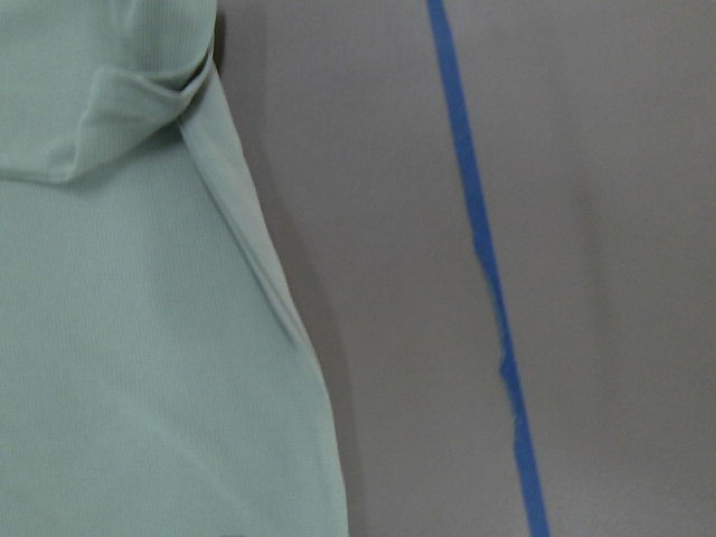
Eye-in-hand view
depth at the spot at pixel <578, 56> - 265 millimetres
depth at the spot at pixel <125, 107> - 285 millimetres
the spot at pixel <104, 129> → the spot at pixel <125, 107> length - 17 millimetres
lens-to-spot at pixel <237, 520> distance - 281 millimetres
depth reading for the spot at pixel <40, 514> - 295 millimetres
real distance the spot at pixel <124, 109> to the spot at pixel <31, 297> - 119 millimetres
